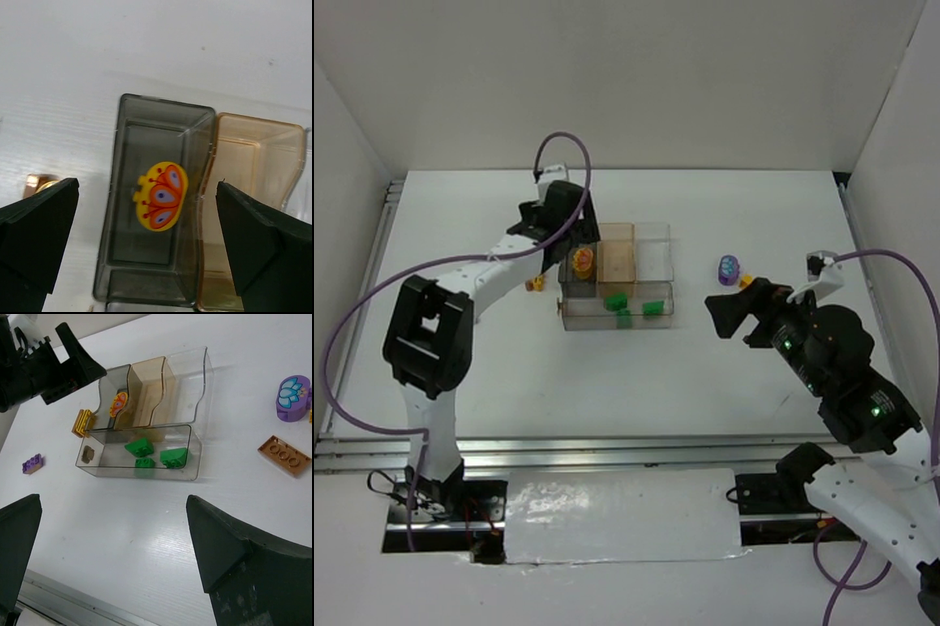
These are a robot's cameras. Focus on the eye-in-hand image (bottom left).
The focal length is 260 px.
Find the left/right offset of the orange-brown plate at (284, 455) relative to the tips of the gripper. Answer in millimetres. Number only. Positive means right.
240
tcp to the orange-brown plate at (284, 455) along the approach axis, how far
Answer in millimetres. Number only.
171
